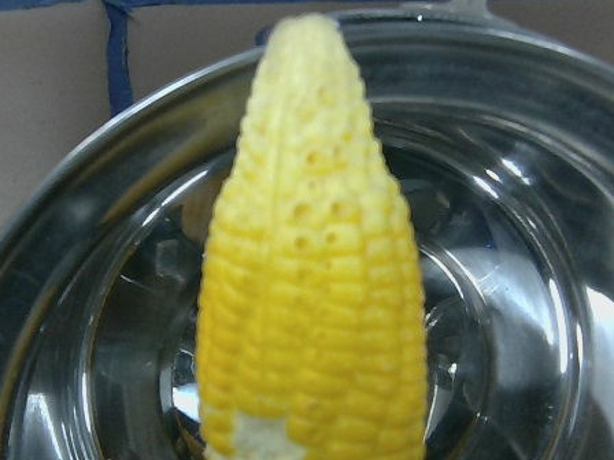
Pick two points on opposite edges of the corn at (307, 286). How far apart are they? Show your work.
True size ≈ 4.1 cm
Endpoints: (202, 286), (421, 286)
Size in the image = 421 - 202 = 219 px
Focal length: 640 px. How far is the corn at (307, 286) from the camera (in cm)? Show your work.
Distance = focal length · true size / size in the image = 640 · 4.1 / 219 = 12.0 cm
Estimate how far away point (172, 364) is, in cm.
23.7
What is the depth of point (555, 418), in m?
0.244
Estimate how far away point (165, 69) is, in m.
0.271
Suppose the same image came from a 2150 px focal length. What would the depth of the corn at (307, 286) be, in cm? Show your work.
Distance = focal length · true size / size in the image = 2150 · 4.1 / 219 = 40.3 cm
